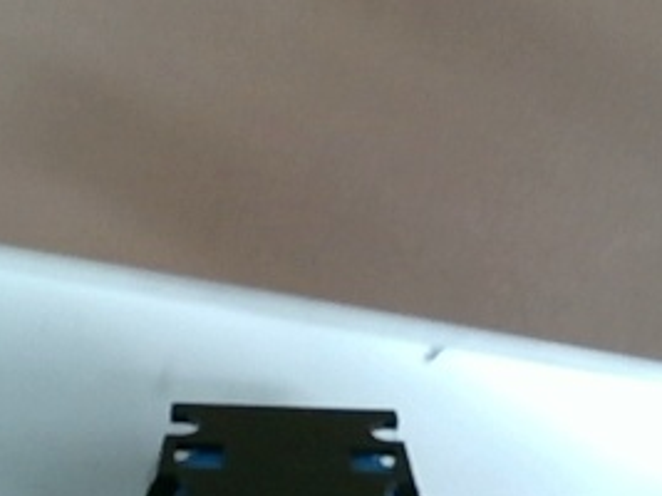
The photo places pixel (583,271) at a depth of 38.1 cm.
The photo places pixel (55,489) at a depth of 23.3 cm.
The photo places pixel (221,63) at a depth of 41.4 cm.
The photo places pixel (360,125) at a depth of 40.2 cm.
